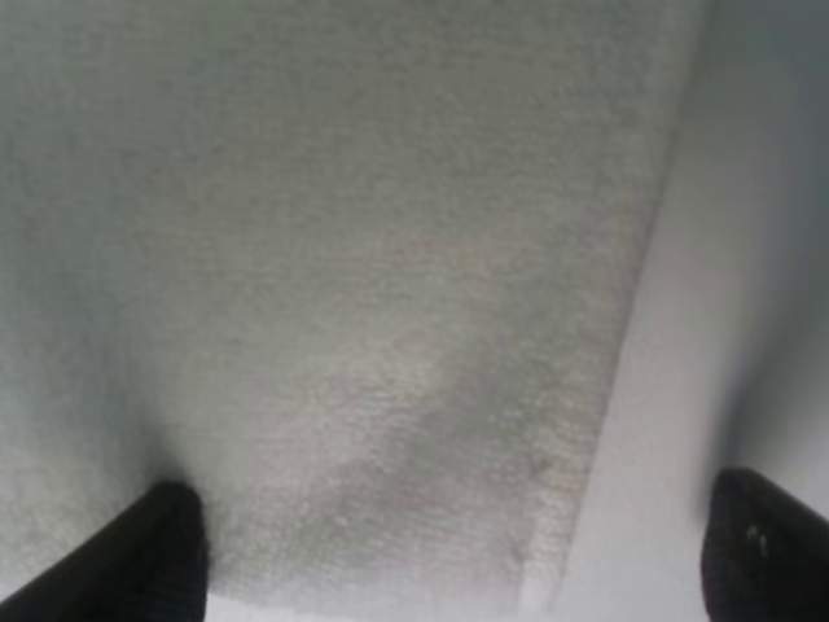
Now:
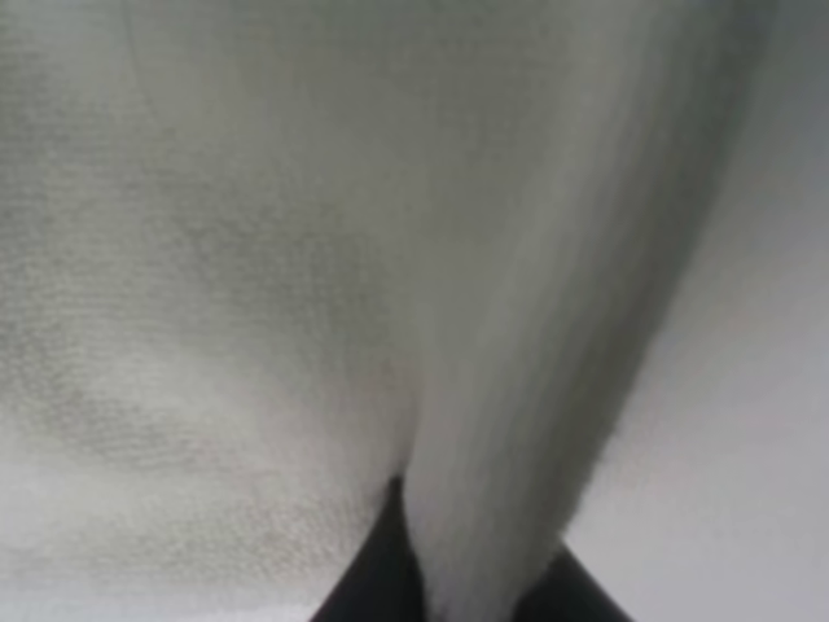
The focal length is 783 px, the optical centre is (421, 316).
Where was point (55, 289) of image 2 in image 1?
out of view
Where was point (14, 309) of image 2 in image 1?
out of view
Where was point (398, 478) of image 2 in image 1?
moved
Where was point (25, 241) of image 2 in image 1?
out of view
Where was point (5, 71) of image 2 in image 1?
out of view
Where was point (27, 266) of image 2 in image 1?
out of view
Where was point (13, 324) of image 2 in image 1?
out of view
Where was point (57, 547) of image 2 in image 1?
out of view
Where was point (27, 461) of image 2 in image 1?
out of view
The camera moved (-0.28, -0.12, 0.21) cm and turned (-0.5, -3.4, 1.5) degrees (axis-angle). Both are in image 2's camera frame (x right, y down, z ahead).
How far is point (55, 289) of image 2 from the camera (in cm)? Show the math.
In image 1: out of view, so can't triangulate
Depth: about 9.8 cm
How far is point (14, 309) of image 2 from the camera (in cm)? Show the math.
In image 1: out of view, so can't triangulate
Depth: about 9.9 cm
